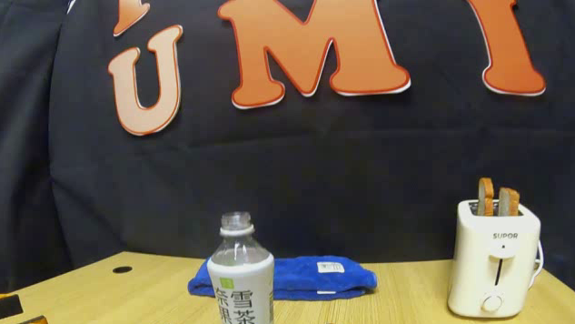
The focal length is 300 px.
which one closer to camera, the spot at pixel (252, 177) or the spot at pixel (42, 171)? Of the spot at pixel (252, 177) and the spot at pixel (42, 171), the camera is closer to the spot at pixel (252, 177).
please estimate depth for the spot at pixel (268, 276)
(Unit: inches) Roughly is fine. From the viewpoint of this photo, the spot at pixel (268, 276) is 8 in away.
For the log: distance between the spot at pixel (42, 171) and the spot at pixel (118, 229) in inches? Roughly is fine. The real-world distance between the spot at pixel (42, 171) and the spot at pixel (118, 229) is approximately 14 in.
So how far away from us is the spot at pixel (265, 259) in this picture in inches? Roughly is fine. The camera sees the spot at pixel (265, 259) at a depth of 8 in.
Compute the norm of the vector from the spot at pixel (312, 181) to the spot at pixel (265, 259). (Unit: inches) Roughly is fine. Going straight from the spot at pixel (312, 181) to the spot at pixel (265, 259) covers 14 in.
